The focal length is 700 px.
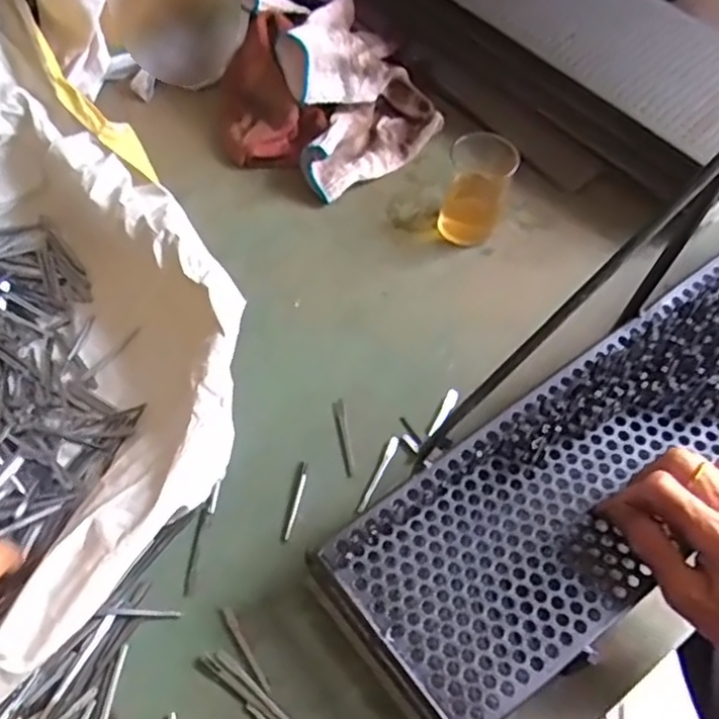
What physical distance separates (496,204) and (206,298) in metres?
0.29

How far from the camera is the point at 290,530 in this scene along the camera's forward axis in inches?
19.48

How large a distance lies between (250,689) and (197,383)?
0.21m

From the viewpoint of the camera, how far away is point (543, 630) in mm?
412

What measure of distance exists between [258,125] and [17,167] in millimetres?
236

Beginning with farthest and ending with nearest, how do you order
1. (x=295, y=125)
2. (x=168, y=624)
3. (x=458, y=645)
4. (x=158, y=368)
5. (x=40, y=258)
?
(x=295, y=125), (x=40, y=258), (x=158, y=368), (x=168, y=624), (x=458, y=645)

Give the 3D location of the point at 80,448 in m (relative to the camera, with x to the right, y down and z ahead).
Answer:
(-0.224, 0.071, 0.537)

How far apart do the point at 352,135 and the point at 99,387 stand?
1.125 feet

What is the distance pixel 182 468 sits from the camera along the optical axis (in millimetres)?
452

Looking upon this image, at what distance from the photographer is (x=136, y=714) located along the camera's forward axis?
43.0cm

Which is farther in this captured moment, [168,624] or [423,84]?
[423,84]

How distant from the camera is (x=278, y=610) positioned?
1.529ft

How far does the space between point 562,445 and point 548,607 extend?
109 mm

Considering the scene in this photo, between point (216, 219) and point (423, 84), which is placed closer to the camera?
point (216, 219)

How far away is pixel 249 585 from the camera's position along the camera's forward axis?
0.48 metres

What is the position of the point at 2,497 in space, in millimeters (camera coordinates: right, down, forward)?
(-263, 101, 485)

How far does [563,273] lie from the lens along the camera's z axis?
2.202ft

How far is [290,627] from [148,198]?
36.9 centimetres

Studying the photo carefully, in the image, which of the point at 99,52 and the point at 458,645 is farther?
the point at 99,52

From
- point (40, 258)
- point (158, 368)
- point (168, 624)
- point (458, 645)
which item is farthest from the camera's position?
point (40, 258)

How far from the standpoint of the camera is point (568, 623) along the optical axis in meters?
0.41

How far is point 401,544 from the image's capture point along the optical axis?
0.44 meters

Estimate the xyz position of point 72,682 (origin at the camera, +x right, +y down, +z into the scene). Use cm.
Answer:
(-19.2, 21.6, 43.6)
